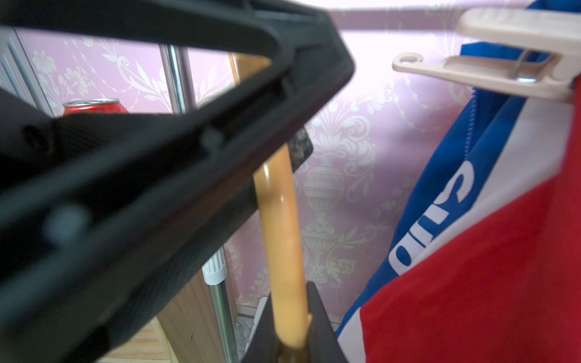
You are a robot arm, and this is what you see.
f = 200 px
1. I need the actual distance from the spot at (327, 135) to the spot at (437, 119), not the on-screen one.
~6.8 inches
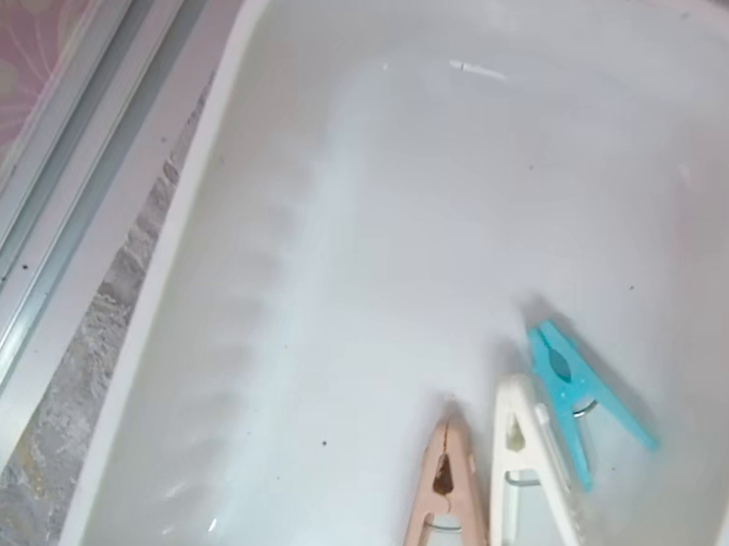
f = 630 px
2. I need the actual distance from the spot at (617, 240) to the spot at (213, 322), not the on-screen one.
~5.3 inches
